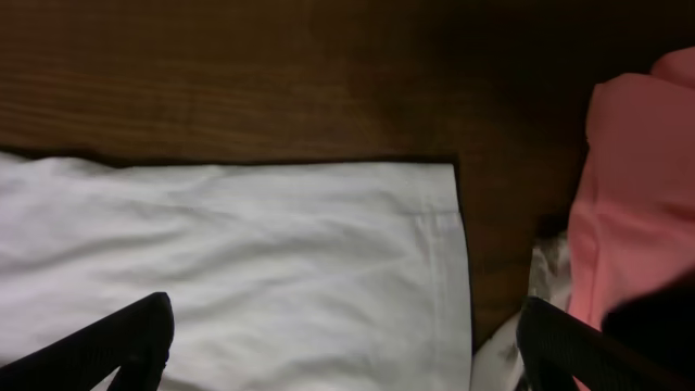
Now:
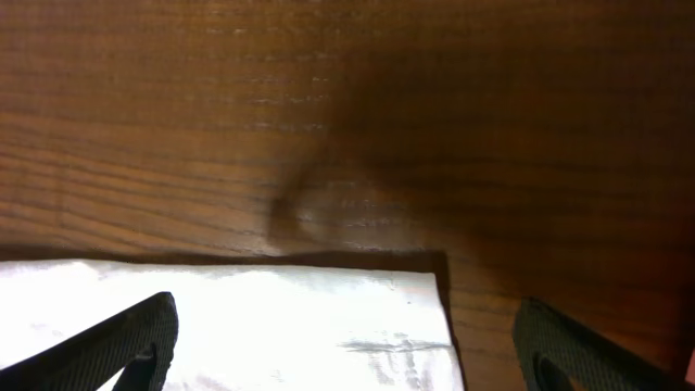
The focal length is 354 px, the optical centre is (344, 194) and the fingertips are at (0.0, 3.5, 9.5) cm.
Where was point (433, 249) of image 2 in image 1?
[452, 149]
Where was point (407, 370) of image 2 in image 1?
[432, 227]
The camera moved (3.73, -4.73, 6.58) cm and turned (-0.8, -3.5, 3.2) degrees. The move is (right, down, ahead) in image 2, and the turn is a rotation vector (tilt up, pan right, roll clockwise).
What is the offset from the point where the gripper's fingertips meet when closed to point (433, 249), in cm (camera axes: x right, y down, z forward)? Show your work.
Same point in image 1: (452, 149)
Lens distortion: small
With the camera's turn undone = (452, 149) rotated by (0.8, 3.5, -3.2) degrees = (473, 136)
Parallax in y = 136 - 249 = -113 px
Pixels from centre = 136 - 194 = -58 px
Depth = (focal length * move down - pixels from centre * move ahead) / parallax = (354 * (-4.73) - (-58) * 6.58) / (-113) = (-1674.42 - (-381.64)) / (-113) = -1292.78 / (-113) = 11.4 cm
Right of the camera = (x - centre x) * depth / focal length = (433 - 344) * 11.4 / 354 = 2.9 cm
Down from the camera = (y - centre y) * depth / focal length = (249 - 194) * 11.4 / 354 = 1.8 cm
From the fingertips = (right, down, depth) - fingertips = (2.9, 1.8, 11.4) - (0.0, 3.5, 9.5) = (2.9, -1.7, 1.9) cm
Between the fingers? no
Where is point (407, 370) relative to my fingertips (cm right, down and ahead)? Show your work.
Same point in image 1: (432, 227)
Lens distortion: small
With the camera's turn undone = (432, 227) rotated by (0.8, 3.5, -3.2) degrees = (457, 217)
Parallax in y = 217 - 370 = -153 px
Pixels from centre = 217 - 194 = 23 px
Depth = (focal length * move down - pixels from centre * move ahead) / parallax = (354 * (-4.73) - 23 * 6.58) / (-153) = (-1674.42 - 151.34) / (-153) = -1825.76 / (-153) = 11.9 cm
Right of the camera = (x - centre x) * depth / focal length = (407 - 344) * 11.9 / 354 = 2.1 cm
Down from the camera = (y - centre y) * depth / focal length = (370 - 194) * 11.9 / 354 = 5.9 cm
From the fingertips = (right, down, depth) - fingertips = (2.1, 5.9, 11.9) - (0.0, 3.5, 9.5) = (2.1, 2.4, 2.4) cm
Between the fingers? no
